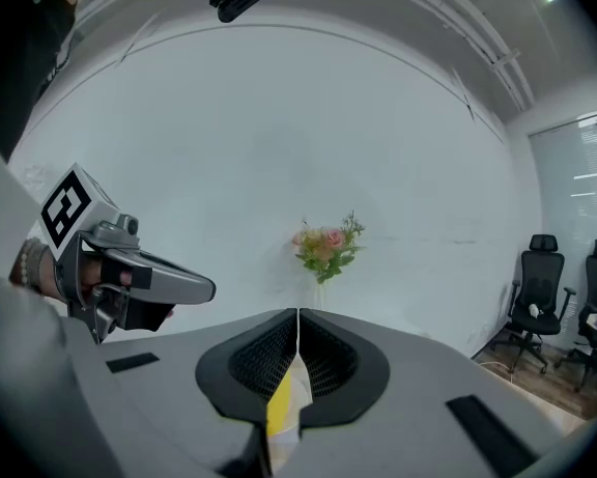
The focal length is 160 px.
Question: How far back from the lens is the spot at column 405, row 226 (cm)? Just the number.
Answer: 51.9

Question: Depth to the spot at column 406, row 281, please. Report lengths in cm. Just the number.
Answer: 53.1

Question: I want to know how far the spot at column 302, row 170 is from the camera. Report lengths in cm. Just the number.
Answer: 47.2

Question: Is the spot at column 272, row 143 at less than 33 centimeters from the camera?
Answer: no

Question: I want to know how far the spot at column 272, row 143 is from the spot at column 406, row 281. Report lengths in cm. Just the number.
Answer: 72.3

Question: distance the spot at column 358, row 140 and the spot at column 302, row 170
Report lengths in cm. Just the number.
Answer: 25.2

